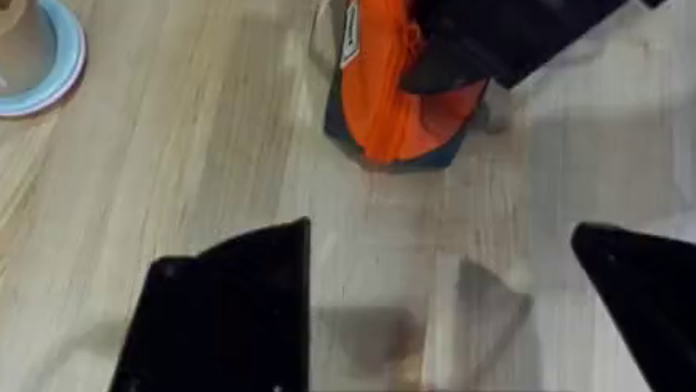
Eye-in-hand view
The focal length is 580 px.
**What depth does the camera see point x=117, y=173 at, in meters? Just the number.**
0.325

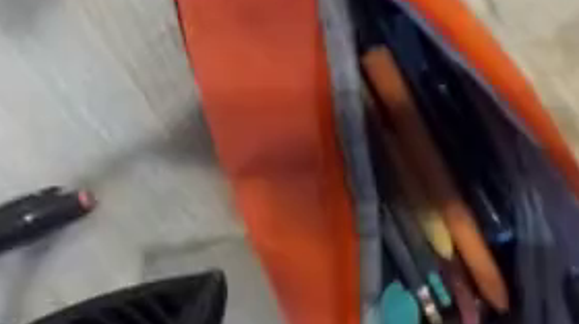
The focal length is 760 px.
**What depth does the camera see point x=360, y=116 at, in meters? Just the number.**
0.227

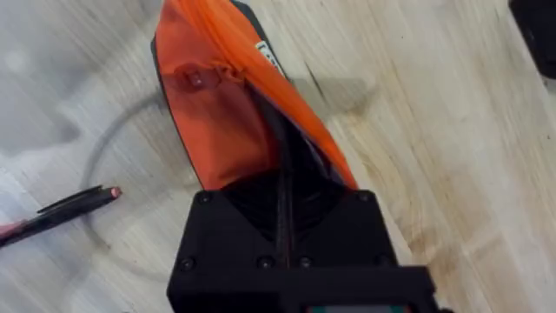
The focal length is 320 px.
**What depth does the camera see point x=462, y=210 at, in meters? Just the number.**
0.312

